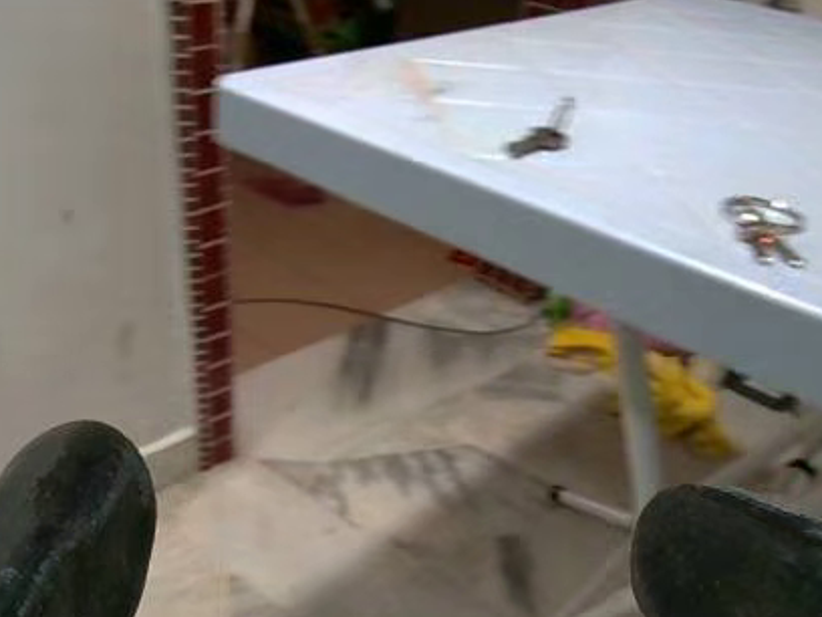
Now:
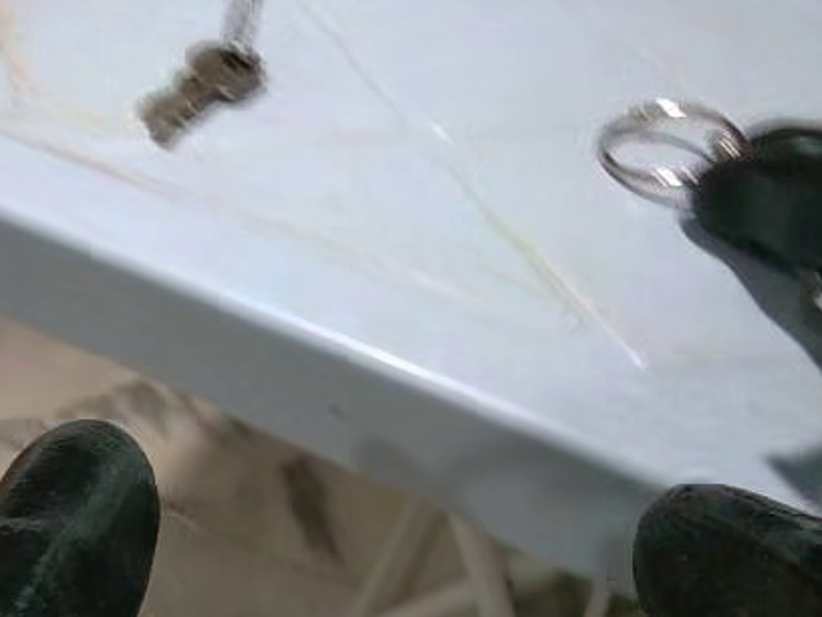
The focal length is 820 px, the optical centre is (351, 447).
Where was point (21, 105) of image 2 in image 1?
[449, 140]
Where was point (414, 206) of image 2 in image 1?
[634, 191]
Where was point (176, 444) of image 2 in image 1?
[414, 504]
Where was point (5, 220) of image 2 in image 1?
[443, 173]
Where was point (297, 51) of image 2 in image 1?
[585, 136]
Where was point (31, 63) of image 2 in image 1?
[453, 127]
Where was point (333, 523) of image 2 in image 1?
[533, 584]
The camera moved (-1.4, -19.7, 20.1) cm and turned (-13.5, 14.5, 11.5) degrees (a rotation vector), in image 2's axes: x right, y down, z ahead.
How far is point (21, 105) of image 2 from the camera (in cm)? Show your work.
Same point in image 1: (449, 140)
Lens distortion: small
Without the rotation = (449, 140) rotated by (13.5, -14.5, -11.5) degrees = (146, -106)
Disparity in y = -106 − 105 = -211 px
Pixels from centre = -106 − 447 = -553 px
Depth = (focal length × move down − pixels from centre × move ahead) ÷ disparity = (820 × (-19.7) − (-553) × 20.1) ÷ (-211) = (-16154 − (-11115.3)) ÷ (-211) = -5038.7 ÷ (-211) = 23.9 cm
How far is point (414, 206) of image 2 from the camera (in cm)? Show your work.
Same point in image 1: (634, 191)
Lens distortion: small
Without the rotation = (634, 191) rotated by (13.5, -14.5, -11.5) degrees = (356, -59)
Disparity in y = -59 − 206 = -265 px
Pixels from centre = -59 − 447 = -506 px
Depth = (focal length × move down − pixels from centre × move ahead) ÷ disparity = (820 × (-19.7) − (-506) × 20.1) ÷ (-265) = (-16154 − (-10170.6)) ÷ (-265) = -5983.4 ÷ (-265) = 22.6 cm
